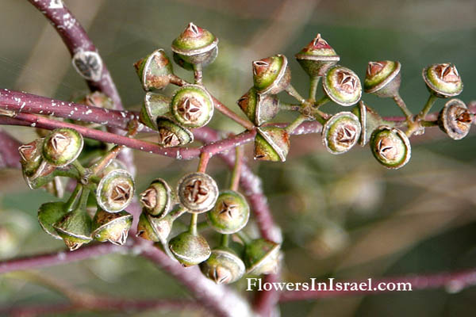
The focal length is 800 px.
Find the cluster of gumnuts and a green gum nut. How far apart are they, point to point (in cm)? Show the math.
Cluster of gumnuts: pixel (267, 147), depth ≈ 11.9 cm
Green gum nut: pixel (194, 47), depth ≈ 12.2 cm
Offset in the image plane ≈ 1.9 cm
Depth offset = 12.2 − 11.9 = 0.3 cm
Total distance = √(offset in the image plane² + depth offset²) = √(1.9² + 0.3²) = 1.9 cm
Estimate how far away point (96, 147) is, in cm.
14.5
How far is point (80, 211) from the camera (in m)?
0.123
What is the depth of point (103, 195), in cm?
11.6
